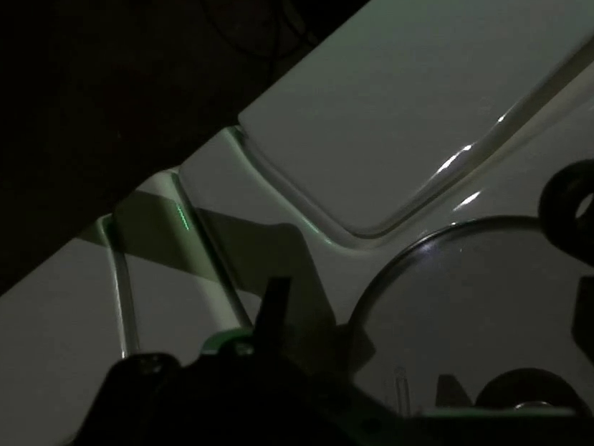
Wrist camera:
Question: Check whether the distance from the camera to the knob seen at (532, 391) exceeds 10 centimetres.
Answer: Yes

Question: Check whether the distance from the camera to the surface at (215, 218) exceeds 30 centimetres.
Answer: Yes

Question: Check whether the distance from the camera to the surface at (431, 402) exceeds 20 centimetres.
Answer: Yes

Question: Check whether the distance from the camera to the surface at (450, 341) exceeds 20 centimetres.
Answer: Yes

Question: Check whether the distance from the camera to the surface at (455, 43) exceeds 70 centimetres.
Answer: No

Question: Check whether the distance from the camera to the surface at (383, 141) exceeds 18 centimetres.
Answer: Yes

